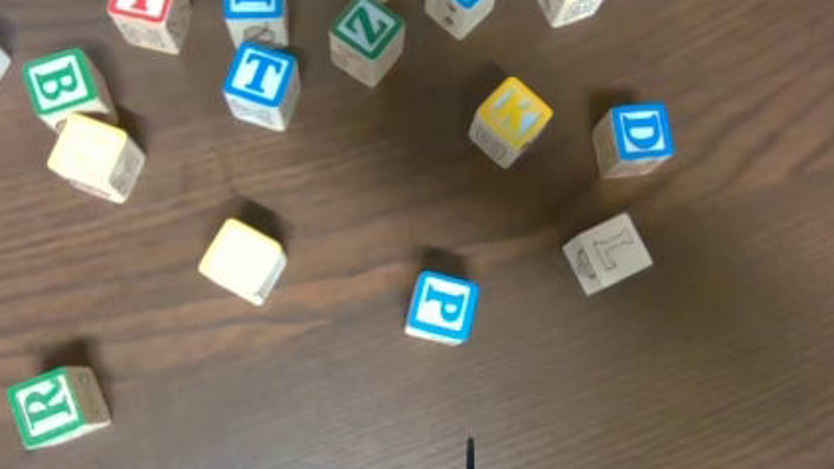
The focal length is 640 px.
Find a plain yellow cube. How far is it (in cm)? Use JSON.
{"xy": [244, 260], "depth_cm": 31.4}
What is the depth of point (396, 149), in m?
0.363
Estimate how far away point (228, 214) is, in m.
0.347
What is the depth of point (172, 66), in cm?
35.7
